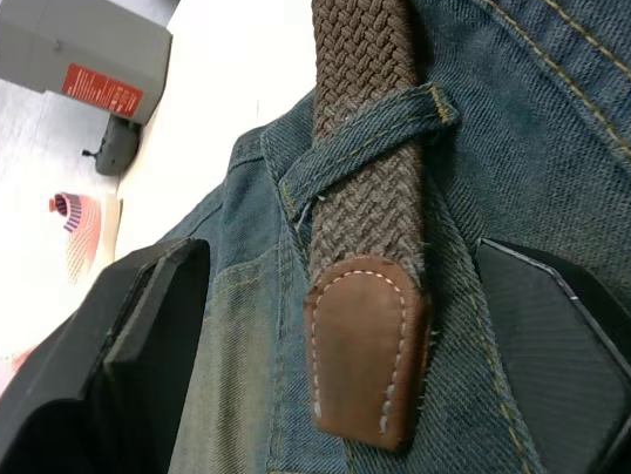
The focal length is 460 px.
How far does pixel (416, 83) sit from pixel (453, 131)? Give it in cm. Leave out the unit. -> 1.6
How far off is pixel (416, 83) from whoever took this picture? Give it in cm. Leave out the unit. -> 11.6
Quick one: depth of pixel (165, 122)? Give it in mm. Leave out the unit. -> 473
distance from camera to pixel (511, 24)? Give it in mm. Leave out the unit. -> 97
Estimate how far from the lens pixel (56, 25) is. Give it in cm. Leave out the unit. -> 48.7
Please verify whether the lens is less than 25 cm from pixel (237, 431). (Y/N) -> Y
